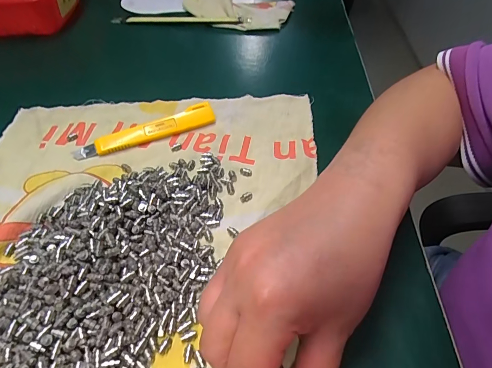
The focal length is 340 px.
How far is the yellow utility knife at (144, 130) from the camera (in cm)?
32.3
